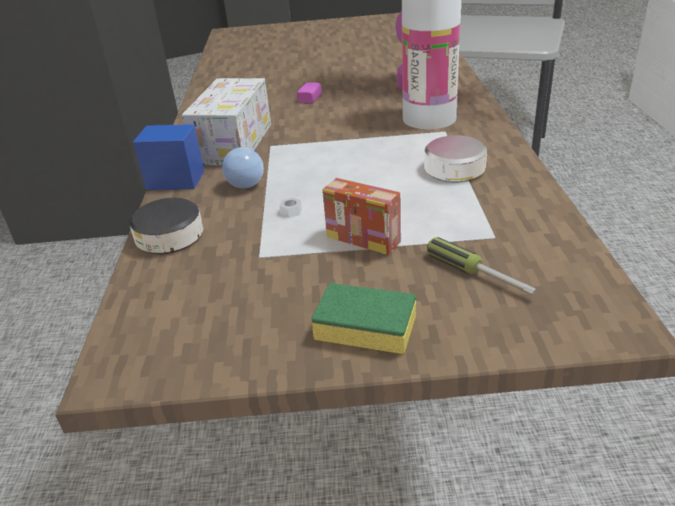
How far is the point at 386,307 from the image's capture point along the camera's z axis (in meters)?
0.595

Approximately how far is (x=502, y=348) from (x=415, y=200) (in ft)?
0.943

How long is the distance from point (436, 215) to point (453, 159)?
0.095 m

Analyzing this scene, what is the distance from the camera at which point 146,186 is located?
887 millimetres

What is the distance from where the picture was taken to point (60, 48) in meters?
1.723

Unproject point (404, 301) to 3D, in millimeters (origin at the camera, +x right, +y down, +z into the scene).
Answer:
(65, 47, 600)

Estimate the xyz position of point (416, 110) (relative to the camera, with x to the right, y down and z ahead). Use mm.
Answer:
(126, -227, 990)

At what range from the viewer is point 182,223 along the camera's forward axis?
0.740 m

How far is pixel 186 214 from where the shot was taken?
75.5 centimetres

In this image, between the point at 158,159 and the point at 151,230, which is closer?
the point at 151,230

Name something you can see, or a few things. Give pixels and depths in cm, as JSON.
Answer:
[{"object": "block", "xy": [169, 157], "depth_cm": 85.7}, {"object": "can", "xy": [166, 225], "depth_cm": 73.7}, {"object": "nut", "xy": [290, 207], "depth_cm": 79.2}, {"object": "sponge", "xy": [364, 317], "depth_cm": 58.5}]

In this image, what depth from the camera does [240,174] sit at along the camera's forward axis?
2.754 feet

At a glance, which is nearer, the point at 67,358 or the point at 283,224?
the point at 283,224

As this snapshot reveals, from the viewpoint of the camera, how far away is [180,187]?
2.898ft

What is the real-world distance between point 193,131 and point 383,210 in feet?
1.139

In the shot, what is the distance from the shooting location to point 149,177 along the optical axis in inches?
34.57

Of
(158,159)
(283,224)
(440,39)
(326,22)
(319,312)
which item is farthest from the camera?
(326,22)

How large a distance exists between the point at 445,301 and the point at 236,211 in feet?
1.065
